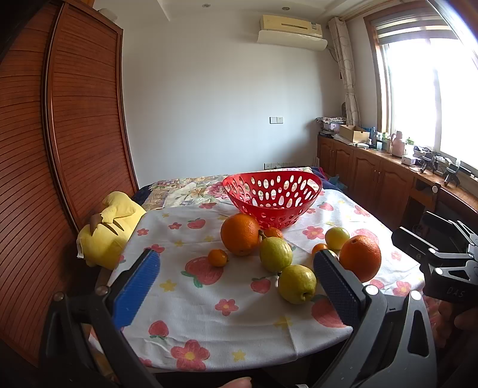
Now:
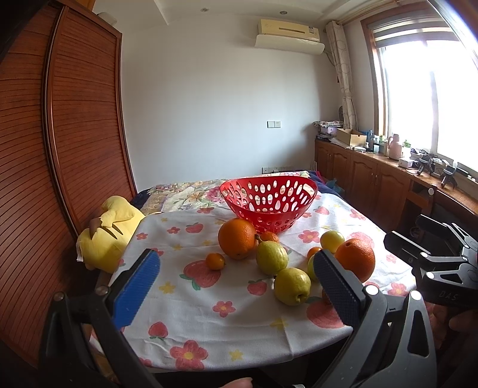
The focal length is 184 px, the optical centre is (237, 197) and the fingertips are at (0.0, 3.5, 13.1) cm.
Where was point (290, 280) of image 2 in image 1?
[295, 277]
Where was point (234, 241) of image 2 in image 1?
[237, 236]
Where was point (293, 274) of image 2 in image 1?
[298, 271]
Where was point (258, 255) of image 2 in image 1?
[262, 252]
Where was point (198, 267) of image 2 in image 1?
[200, 264]
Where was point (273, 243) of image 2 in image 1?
[277, 240]
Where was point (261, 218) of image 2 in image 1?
[265, 214]
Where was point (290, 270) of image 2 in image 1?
[295, 268]
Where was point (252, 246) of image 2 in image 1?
[256, 243]
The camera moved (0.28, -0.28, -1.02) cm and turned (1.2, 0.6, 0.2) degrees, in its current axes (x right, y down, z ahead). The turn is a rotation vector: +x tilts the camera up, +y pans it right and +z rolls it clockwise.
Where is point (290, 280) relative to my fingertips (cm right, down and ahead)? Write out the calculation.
Same point in image 1: (295, 277)
Lens distortion: too large to triangulate
Depth: about 23.9 cm
Right of the camera: about 7.7 cm
Down from the camera: about 11.9 cm
From the fingertips = (right, down, depth) - fingertips = (7.7, 11.9, 23.9) - (0.0, 3.5, 13.1) = (7.7, 8.4, 10.8) cm
Between the fingers? no
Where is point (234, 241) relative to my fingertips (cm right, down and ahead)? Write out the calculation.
Same point in image 1: (237, 236)
Lens distortion: small
Without the rotation = (237, 236) rotated by (-1.2, -0.6, -0.2) degrees = (235, 240)
Shift in x = 235 - 234 = 1 px, too small to triangulate
Depth: about 34.0 cm
Right of the camera = (x - centre x) * depth / focal length = (234 - 237) * 34.0 / 184 = -0.6 cm
Down from the camera = (y - centre y) * depth / focal length = (241 - 197) * 34.0 / 184 = 8.1 cm
From the fingertips = (right, down, depth) - fingertips = (-0.6, 8.1, 34.0) - (0.0, 3.5, 13.1) = (-0.6, 4.6, 20.9) cm
Between the fingers? no
